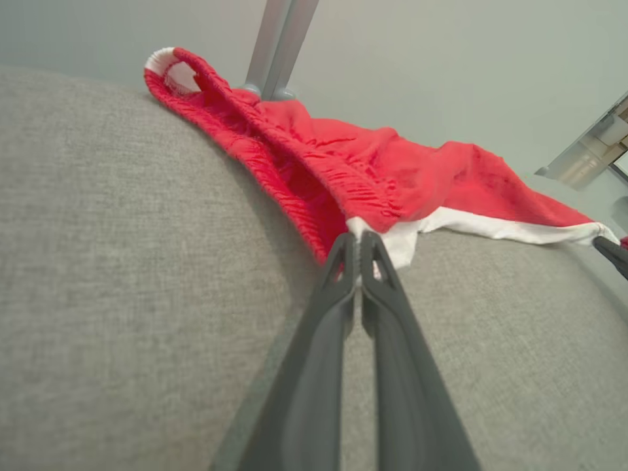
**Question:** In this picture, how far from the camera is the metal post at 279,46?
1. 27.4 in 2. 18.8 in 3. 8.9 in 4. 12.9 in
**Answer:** 2

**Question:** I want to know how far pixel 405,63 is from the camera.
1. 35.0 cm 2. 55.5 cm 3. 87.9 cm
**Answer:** 2

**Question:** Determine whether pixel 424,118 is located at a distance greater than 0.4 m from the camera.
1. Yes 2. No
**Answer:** 1

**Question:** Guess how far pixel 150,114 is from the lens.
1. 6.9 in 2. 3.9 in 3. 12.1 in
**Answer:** 1

